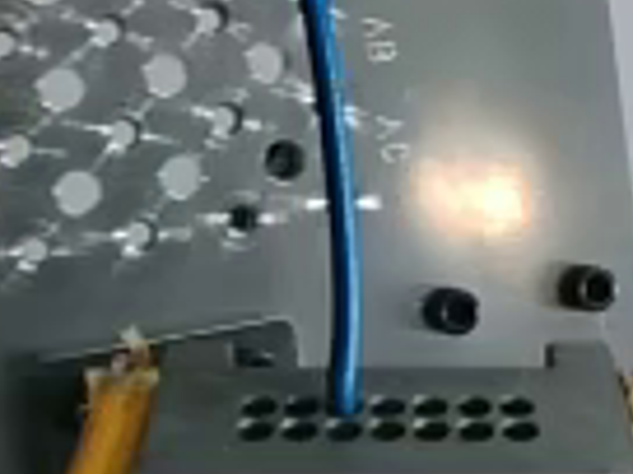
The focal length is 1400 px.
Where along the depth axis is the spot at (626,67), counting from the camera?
30.5 centimetres
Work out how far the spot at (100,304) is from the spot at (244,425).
15.6 centimetres
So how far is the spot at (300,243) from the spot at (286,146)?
2.0 centimetres
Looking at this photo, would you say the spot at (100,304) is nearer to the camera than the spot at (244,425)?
no
